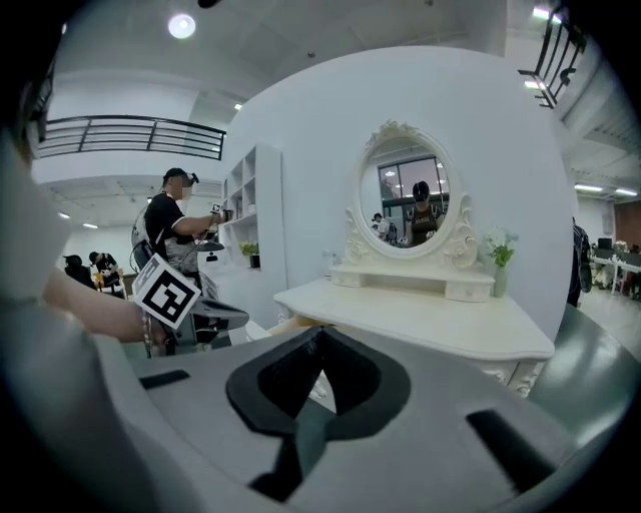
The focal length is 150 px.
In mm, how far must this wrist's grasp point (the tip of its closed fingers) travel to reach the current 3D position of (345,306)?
472

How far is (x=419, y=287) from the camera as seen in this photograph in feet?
2.034

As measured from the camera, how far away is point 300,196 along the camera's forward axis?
1.157m

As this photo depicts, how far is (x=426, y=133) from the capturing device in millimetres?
515

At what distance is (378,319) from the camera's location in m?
0.426

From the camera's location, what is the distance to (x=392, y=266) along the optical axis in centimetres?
71.6

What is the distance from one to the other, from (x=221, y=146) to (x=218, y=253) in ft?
9.093

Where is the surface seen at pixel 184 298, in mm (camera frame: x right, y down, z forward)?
(-174, 57, 149)

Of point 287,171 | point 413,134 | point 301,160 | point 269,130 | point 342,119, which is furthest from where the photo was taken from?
point 269,130

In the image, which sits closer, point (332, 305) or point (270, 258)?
point (332, 305)

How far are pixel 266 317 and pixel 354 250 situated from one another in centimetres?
93.4

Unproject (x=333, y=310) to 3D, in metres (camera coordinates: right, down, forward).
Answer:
(0.039, 0.202, 0.514)

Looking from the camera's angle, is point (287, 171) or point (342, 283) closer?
point (342, 283)

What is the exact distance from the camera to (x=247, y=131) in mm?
1821

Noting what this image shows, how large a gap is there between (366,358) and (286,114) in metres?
1.892

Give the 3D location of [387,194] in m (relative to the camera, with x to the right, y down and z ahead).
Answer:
(0.344, -0.308, 0.736)

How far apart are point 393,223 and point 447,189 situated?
31.0cm

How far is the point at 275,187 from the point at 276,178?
0.090 meters

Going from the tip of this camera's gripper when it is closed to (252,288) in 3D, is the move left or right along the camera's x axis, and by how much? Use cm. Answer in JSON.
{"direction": "left", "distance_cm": 53.7}

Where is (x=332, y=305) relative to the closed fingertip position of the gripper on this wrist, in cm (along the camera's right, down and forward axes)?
(4.5, 14.8, 45.5)

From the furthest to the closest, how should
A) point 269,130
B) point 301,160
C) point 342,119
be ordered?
point 269,130 > point 301,160 > point 342,119

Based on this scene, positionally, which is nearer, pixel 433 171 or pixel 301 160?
pixel 433 171

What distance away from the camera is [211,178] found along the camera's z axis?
105.36 inches

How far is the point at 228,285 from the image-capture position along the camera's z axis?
968mm

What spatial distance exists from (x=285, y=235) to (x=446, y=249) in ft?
3.841

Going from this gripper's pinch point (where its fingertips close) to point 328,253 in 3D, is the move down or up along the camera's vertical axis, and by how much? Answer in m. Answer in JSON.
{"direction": "up", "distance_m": 0.046}

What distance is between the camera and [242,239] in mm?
1682
